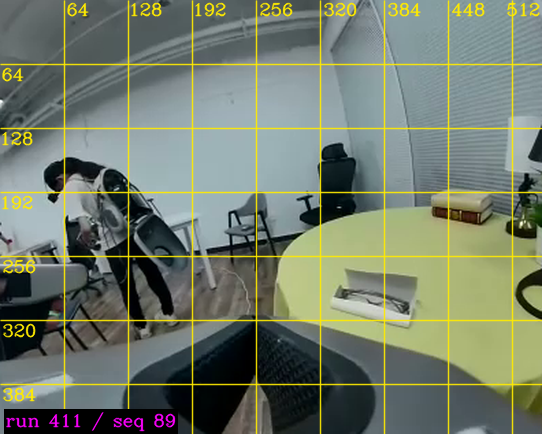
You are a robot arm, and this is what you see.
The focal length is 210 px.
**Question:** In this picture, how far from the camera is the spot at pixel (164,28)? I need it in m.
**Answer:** From the viewpoint of this photo, the spot at pixel (164,28) is 1.98 m away.

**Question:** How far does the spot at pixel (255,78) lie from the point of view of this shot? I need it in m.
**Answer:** Judging by eye, the spot at pixel (255,78) is 2.47 m from the camera.

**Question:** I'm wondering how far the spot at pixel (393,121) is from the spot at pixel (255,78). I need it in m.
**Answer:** In the real scene, the spot at pixel (255,78) and the spot at pixel (393,121) are separated by 1.91 m, point to point.

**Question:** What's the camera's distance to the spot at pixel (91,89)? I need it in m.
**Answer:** The distance from the camera to the spot at pixel (91,89) is 2.05 m.

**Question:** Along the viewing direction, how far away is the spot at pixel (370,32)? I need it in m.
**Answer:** The spot at pixel (370,32) is at a depth of 1.32 m.

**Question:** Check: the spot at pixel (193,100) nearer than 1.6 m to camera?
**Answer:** no

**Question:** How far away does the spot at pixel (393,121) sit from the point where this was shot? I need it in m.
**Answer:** The z-distance from the camera to the spot at pixel (393,121) is 1.49 m.

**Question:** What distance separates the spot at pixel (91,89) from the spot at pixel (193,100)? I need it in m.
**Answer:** The spot at pixel (193,100) lies at a distance from the spot at pixel (91,89) of about 1.60 m.

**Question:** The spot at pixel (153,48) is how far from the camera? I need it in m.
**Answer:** In camera coordinates, the spot at pixel (153,48) has a depth of 1.85 m.

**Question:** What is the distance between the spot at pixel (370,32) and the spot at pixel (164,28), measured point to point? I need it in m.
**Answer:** A string stretched from the spot at pixel (370,32) to the spot at pixel (164,28) would measure 2.59 m.

